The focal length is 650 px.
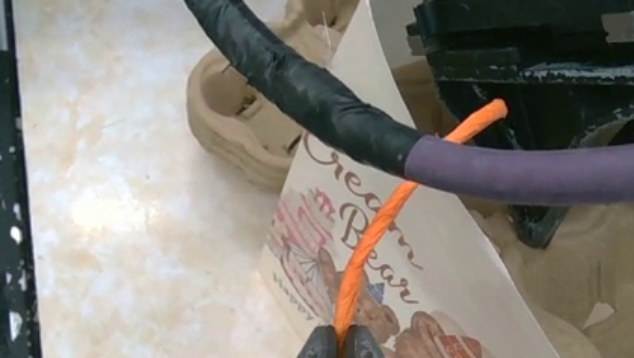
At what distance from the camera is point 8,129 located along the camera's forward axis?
0.471 metres

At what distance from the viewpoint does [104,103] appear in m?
0.497

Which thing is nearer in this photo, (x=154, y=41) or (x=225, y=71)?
(x=225, y=71)

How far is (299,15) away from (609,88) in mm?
345

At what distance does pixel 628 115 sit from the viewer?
0.531 ft

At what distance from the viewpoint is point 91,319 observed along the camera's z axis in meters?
0.419

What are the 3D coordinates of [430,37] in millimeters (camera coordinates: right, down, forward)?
(36, -44, 209)

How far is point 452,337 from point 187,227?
284mm

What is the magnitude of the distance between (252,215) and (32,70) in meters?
0.192

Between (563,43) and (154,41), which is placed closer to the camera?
(563,43)

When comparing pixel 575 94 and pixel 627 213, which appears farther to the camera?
pixel 627 213

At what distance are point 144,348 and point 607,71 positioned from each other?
1.126 ft

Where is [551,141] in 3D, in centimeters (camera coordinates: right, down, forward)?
(7.1, -1.1, 19.6)

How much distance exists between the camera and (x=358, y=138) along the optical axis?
104mm

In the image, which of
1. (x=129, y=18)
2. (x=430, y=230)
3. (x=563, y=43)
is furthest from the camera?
(x=129, y=18)

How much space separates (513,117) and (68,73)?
38.7 centimetres

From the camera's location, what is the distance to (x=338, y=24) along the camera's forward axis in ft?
1.753

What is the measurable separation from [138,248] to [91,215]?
0.039 meters

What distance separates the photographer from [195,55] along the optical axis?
1.758 feet

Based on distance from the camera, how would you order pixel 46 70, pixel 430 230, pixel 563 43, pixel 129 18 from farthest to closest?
pixel 129 18 → pixel 46 70 → pixel 430 230 → pixel 563 43

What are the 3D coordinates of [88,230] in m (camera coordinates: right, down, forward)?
(-0.153, 0.035, 0.447)

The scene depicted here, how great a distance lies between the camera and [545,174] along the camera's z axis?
0.086 m

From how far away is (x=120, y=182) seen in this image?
0.470 m
